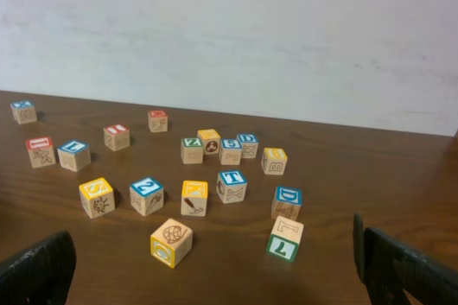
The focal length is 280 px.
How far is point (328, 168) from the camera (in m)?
0.47
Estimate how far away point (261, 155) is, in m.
0.48
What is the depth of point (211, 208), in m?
0.35
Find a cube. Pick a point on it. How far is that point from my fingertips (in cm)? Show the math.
Where the fingertips would meet: at (212, 257), depth ≈ 9.5 cm
Cube: at (172, 237), depth ≈ 27.1 cm
Forward = object depth − fingertip depth = 27.1 − 9.5 = 17.6 cm
Right of the fingertips ≈ -3.9 cm
Down from the fingertips ≈ 4.5 cm
Distance = √(forward² + right² + down²) = √(17.6² + (-3.9)² + 4.5²) = 18.6 cm
